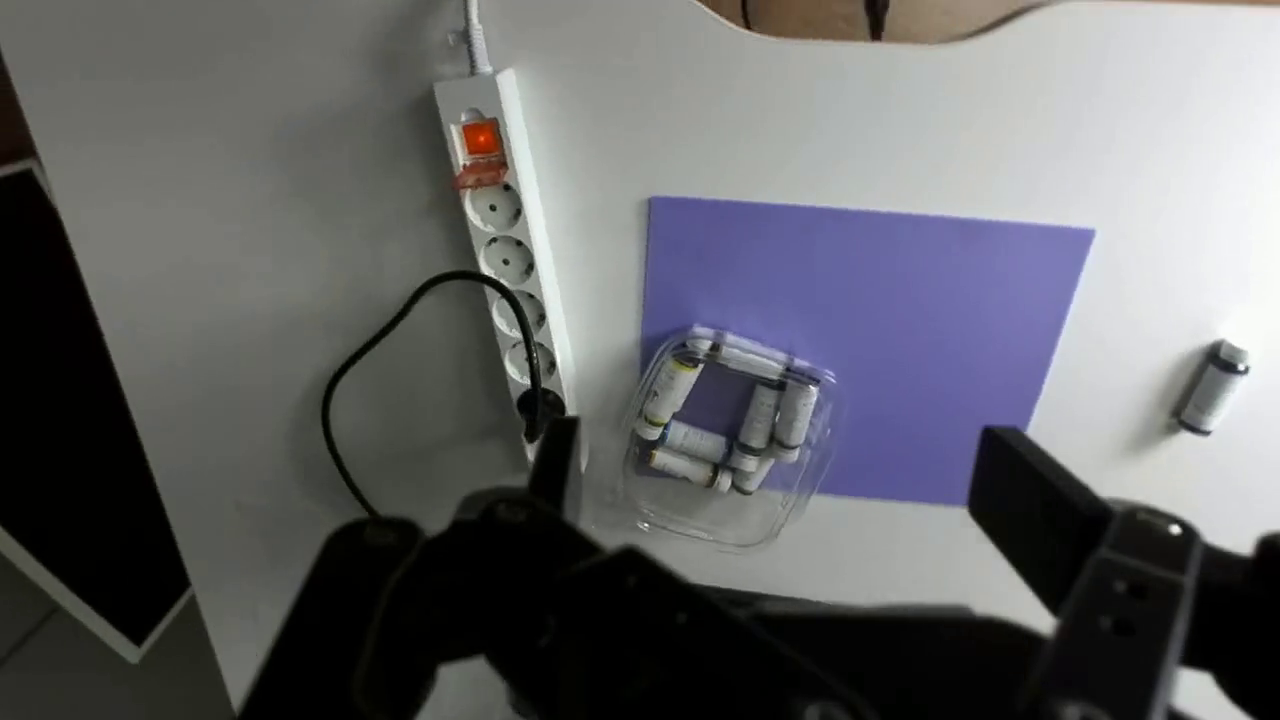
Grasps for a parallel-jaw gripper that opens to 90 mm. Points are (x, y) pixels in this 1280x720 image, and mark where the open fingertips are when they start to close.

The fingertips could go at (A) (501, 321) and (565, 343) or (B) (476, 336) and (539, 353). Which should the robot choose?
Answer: A

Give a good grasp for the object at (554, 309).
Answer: [[458, 247], [471, 286]]

